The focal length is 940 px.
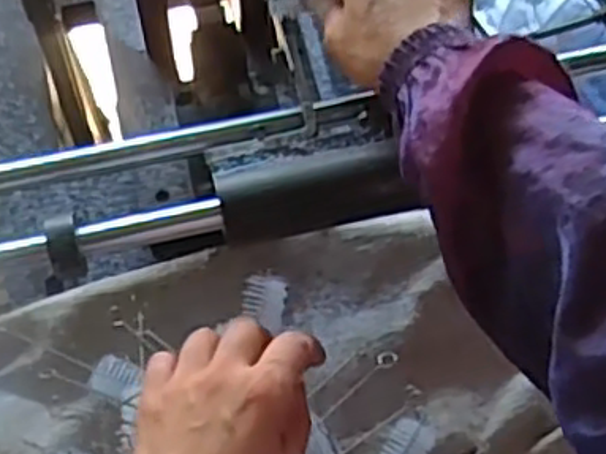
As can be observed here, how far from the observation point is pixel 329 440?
0.528 metres

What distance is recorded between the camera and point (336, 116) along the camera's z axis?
520 mm

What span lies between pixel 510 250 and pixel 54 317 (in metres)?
0.268

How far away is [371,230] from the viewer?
580 mm

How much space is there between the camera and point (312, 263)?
585mm

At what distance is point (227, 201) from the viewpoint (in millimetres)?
469

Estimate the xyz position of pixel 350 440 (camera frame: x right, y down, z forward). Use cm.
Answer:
(2.8, 12.7, 55.0)

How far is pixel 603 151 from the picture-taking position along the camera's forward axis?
391 millimetres

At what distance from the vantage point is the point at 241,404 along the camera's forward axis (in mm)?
409

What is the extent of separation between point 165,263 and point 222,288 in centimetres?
4.0

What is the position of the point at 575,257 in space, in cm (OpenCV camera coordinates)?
(11.0, 1.3, 38.2)

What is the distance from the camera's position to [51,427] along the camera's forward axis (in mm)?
528

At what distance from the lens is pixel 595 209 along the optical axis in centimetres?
37.9

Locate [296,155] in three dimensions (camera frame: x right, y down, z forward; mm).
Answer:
(-4, -37, 492)
